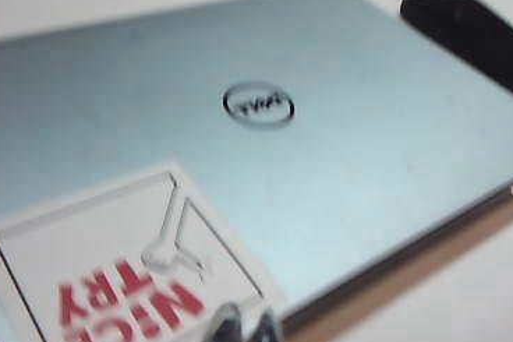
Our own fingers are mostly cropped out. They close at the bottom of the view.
Q1. Can you tell me the distance from the gripper's fingers to the red NICE TRY sticker near (121, 279), in m? Digits only.
A1. 0.165

